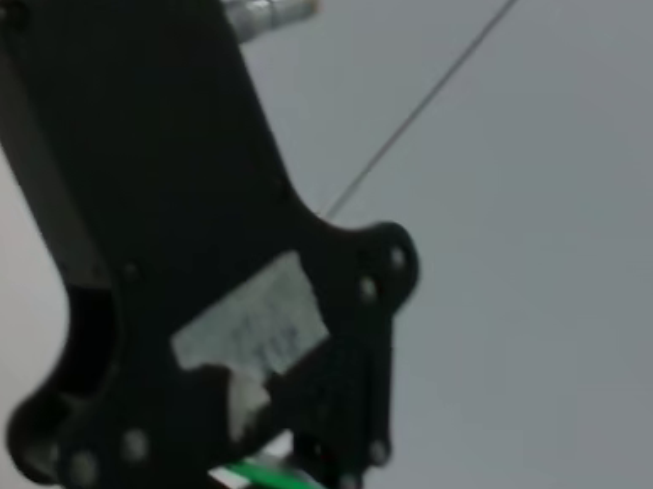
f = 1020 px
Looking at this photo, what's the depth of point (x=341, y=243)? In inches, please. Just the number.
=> 8.6
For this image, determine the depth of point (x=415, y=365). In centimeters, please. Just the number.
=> 50.7
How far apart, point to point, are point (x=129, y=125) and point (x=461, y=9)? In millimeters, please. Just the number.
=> 362
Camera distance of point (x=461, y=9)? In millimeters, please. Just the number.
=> 515
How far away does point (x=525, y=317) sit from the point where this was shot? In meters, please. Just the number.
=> 0.473
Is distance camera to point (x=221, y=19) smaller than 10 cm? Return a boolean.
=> false
